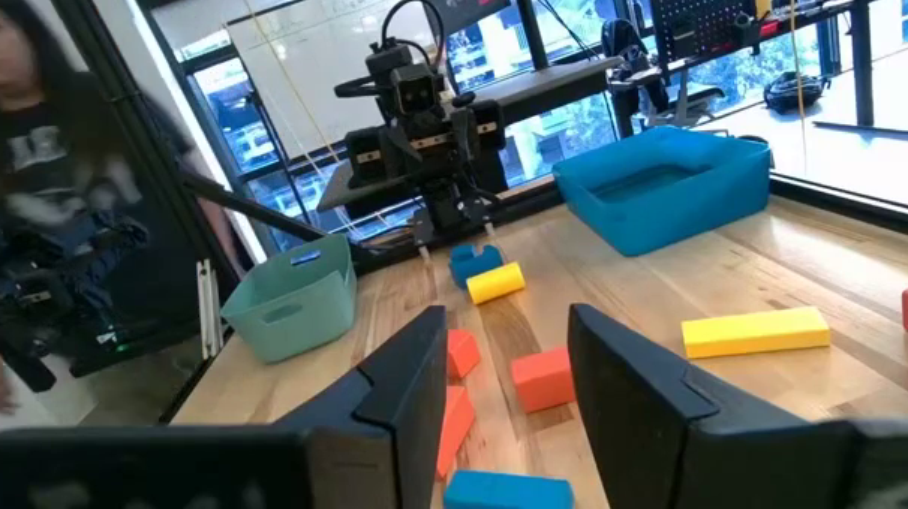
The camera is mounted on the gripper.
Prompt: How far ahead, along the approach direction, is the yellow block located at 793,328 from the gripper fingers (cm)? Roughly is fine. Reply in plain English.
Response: Ignoring sideways offset, the yellow block located at 793,328 is ahead of the fingertips along the gripper's axis by 19 centimetres.

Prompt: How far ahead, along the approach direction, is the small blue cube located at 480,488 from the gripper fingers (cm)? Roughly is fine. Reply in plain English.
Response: Ignoring sideways offset, the small blue cube located at 480,488 is ahead of the fingertips along the gripper's axis by 13 centimetres.

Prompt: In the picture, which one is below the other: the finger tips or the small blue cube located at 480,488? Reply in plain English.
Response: In the picture, the small blue cube located at 480,488 is below the finger tips.

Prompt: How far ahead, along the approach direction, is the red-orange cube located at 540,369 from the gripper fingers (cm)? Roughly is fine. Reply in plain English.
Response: Ignoring sideways offset, the red-orange cube located at 540,369 is ahead of the fingertips along the gripper's axis by 21 centimetres.

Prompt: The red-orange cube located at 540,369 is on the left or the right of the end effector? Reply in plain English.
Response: To center on the red-orange cube located at 540,369, the arm must translate right.

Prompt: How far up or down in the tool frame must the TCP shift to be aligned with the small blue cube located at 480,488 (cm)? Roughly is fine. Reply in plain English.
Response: The up/down offset of the small blue cube located at 480,488 from the tool axis, in the gripper's frame, is 19 centimetres down.

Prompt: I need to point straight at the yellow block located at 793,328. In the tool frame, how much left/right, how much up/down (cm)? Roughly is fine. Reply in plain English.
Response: In the end effector's frame, pointing the fingers straight at the yellow block located at 793,328 calls for a shift of 21 centimetres right and 12 centimetres down.

